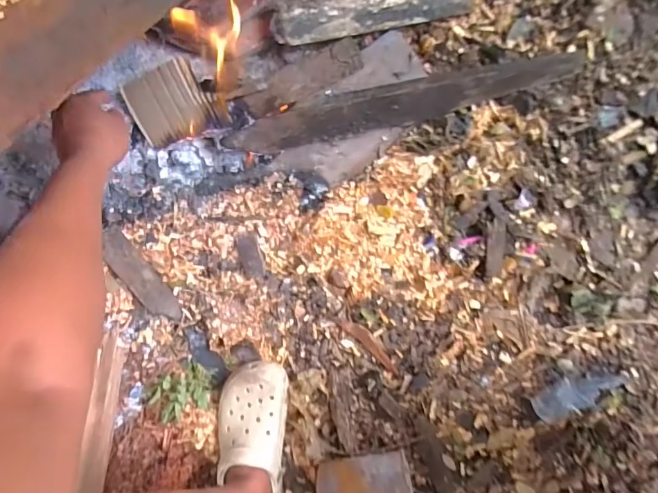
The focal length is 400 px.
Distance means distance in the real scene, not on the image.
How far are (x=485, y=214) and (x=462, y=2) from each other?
0.318 m

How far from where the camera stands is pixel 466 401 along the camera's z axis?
0.641 metres

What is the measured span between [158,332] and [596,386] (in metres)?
0.694

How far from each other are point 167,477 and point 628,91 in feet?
2.963

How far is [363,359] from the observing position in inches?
25.53

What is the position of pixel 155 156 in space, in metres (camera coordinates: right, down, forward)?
(-0.253, -0.131, 0.586)

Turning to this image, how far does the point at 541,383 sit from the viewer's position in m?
0.625

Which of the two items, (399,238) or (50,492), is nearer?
(50,492)

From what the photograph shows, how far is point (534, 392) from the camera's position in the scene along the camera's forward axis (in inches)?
24.61

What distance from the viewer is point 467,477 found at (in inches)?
24.95

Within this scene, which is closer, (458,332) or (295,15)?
(295,15)

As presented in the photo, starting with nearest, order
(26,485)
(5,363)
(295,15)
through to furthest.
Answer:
(26,485), (5,363), (295,15)

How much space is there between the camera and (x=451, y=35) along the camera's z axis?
615 mm

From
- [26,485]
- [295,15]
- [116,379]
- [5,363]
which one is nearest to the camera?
[26,485]

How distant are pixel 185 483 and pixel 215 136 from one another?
1.731 ft

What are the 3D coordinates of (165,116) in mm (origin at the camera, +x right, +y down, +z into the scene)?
(-225, -179, 554)

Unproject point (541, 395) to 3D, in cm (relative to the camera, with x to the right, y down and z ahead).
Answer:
(33.1, 23.2, 62.4)

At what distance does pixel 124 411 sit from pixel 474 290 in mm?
589

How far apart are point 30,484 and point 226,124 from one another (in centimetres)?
46.3

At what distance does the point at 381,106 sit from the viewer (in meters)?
0.572

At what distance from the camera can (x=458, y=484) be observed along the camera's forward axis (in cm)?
63.3

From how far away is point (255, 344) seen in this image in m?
0.639

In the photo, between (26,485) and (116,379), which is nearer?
(26,485)
